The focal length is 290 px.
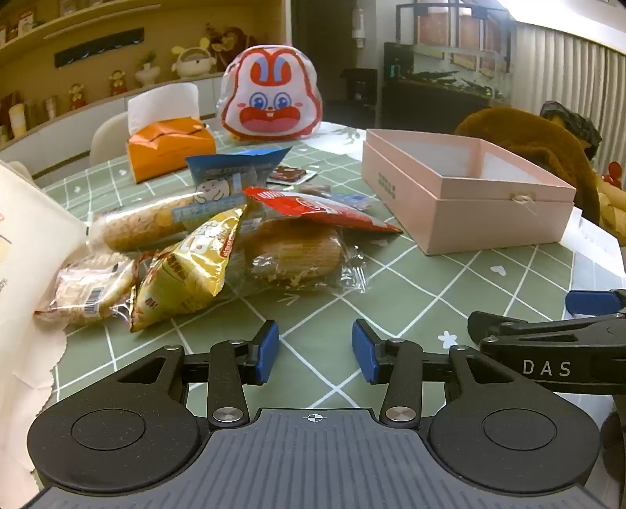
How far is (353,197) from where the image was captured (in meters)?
0.302

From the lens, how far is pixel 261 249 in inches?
7.55

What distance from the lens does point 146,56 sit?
3.358ft

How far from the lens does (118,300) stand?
0.170m

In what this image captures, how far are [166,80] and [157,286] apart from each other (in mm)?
1488

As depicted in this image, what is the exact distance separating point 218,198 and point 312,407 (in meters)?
0.173

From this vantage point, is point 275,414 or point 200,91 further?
point 200,91

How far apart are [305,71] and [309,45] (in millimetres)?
2596

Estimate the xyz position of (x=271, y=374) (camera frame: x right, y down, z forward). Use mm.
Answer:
(-22, 62, 147)

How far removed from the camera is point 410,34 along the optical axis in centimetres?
195.3

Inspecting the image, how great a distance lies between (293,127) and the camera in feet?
1.812

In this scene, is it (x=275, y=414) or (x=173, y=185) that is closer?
(x=275, y=414)

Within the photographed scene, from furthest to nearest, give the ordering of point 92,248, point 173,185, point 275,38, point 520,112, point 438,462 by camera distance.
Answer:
point 275,38 → point 520,112 → point 173,185 → point 92,248 → point 438,462

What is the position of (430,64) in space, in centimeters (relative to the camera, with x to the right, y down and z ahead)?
(92.1, -153.2, 180.2)

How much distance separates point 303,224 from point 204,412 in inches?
5.50

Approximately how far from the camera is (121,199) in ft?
1.168

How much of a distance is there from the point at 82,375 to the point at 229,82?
56.3 centimetres

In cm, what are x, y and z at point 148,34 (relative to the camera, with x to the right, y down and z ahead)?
(-83.3, -113.6, 97.4)

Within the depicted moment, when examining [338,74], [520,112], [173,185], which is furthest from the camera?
[338,74]

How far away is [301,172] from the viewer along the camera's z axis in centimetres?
38.5

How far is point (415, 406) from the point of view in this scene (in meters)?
0.063

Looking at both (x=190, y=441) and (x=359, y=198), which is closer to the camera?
(x=190, y=441)

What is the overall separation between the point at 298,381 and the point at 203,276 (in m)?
0.073
